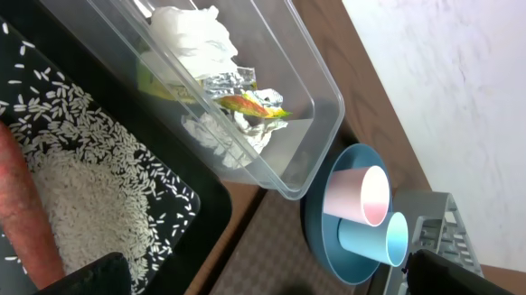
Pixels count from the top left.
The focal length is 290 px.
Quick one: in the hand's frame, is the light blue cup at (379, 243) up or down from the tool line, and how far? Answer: down 20.0 centimeters
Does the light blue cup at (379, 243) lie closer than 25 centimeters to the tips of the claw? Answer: no
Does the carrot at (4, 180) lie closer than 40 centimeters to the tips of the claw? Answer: yes
